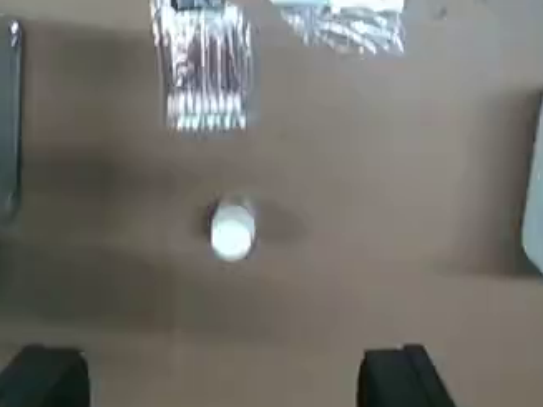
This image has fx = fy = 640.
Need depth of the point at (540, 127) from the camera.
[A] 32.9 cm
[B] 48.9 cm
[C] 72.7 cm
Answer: B
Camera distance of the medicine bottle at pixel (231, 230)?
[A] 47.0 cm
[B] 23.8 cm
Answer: A
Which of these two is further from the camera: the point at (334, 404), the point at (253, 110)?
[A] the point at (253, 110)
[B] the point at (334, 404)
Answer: B
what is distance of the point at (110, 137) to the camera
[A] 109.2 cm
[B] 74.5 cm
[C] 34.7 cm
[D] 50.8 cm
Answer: D
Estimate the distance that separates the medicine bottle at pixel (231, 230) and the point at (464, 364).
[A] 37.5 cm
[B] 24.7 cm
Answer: B
